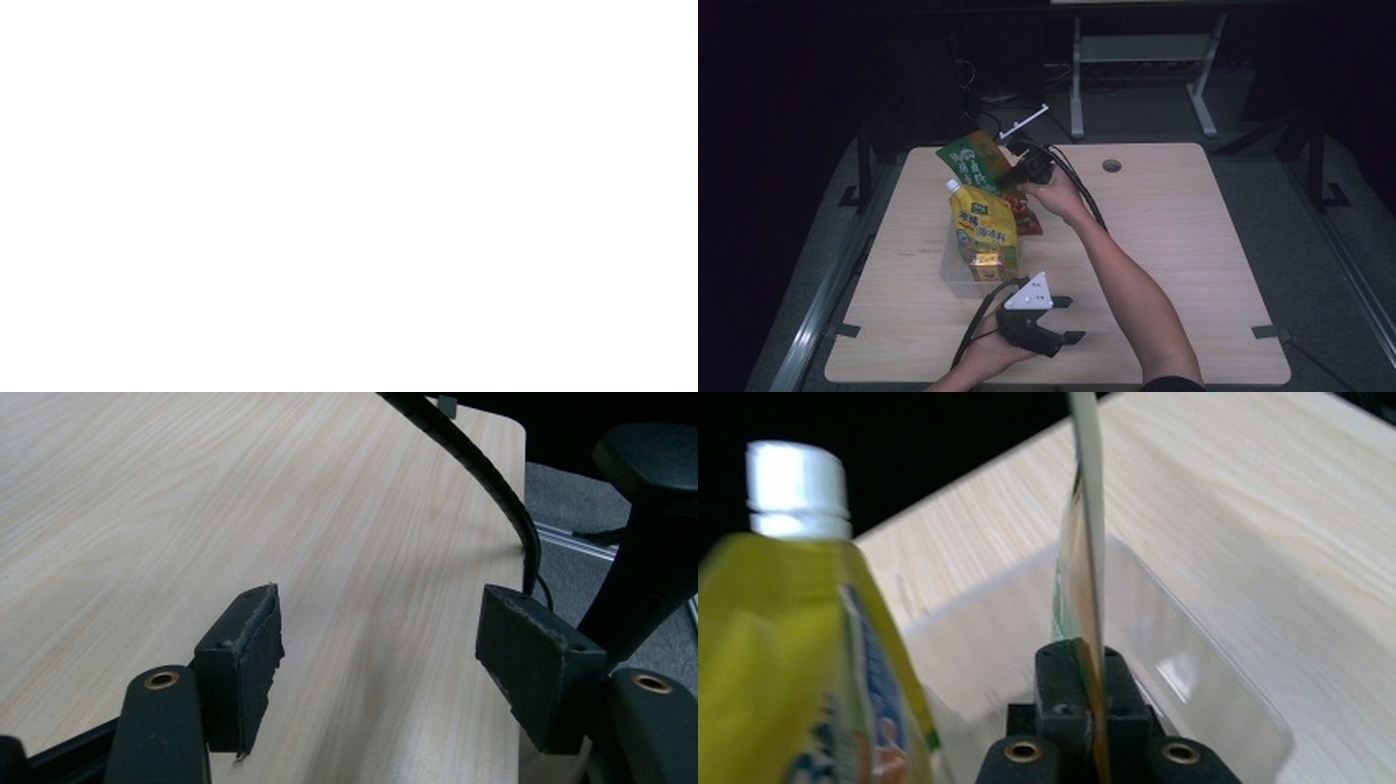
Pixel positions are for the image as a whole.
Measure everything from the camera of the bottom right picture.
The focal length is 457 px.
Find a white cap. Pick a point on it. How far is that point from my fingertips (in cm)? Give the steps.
Where the fingertips would meet: at (1064, 678), depth ≈ 11.2 cm
White cap: at (797, 491), depth ≈ 10.5 cm
Ahead = object depth - fingertip depth = 10.5 - 11.2 = -0.7 cm
Right of the fingertips ≈ -6.3 cm
Down from the fingertips ≈ -4.4 cm
Straight-line distance = √(ahead² + right² + down²) = √((-0.7)² + (-6.3)² + (-4.4)²) = 7.7 cm
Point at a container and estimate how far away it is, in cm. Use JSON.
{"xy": [1187, 676], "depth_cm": 20.4}
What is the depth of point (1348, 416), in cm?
32.1
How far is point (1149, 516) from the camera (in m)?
0.325
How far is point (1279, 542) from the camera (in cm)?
28.8
